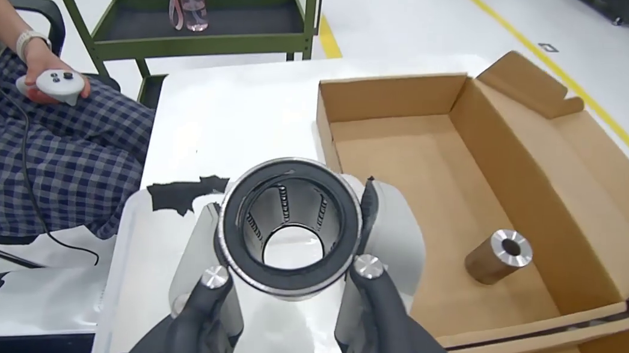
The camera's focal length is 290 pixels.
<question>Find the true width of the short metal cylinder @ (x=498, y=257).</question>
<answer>~40 millimetres</answer>
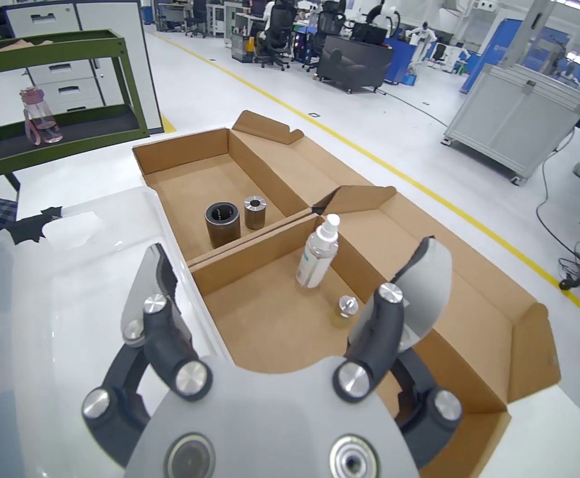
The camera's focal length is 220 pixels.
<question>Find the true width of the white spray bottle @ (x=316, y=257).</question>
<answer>~40 millimetres</answer>
